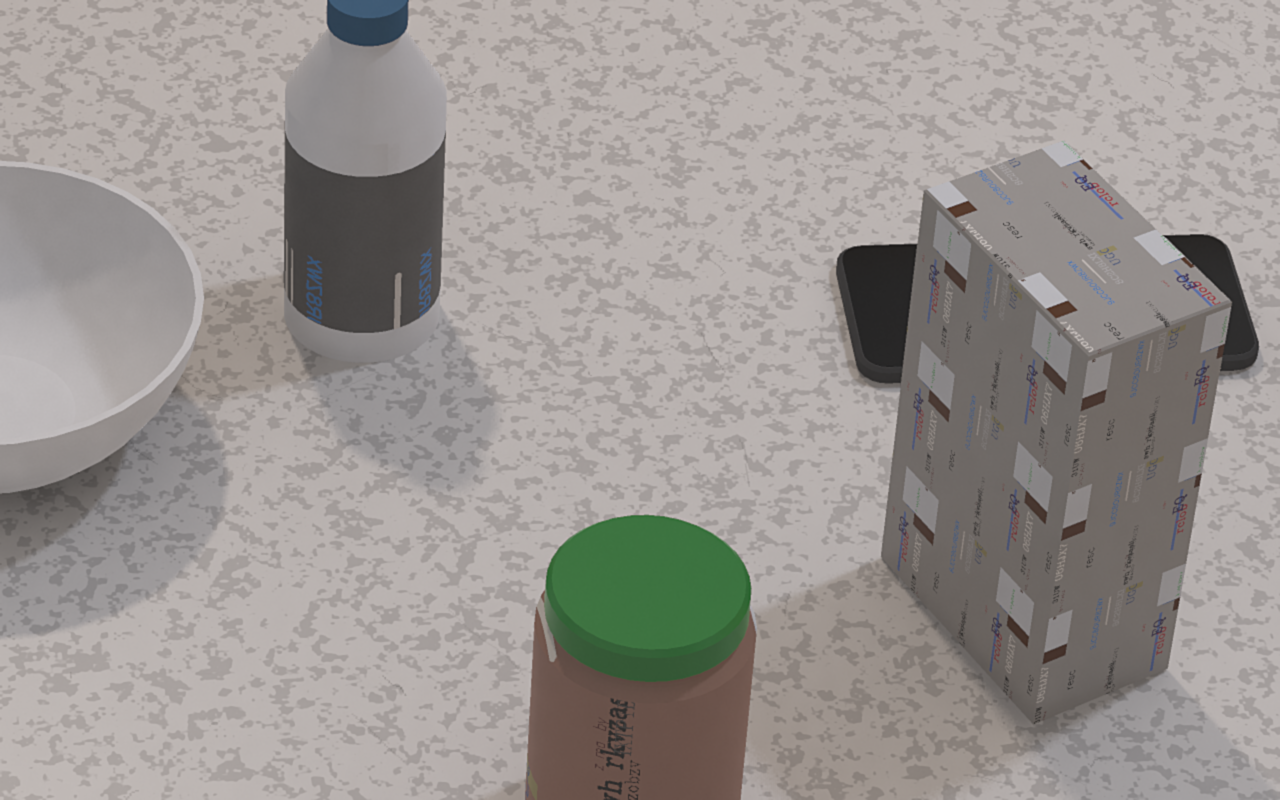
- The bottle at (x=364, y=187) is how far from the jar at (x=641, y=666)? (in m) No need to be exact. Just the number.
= 0.3
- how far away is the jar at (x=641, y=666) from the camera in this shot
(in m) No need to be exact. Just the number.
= 1.6
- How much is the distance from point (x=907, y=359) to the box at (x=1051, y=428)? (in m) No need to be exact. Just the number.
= 0.1
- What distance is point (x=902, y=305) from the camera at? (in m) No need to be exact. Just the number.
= 1.9
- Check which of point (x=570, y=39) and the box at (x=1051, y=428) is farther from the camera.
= point (x=570, y=39)
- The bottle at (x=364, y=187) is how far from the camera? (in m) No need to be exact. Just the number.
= 1.8
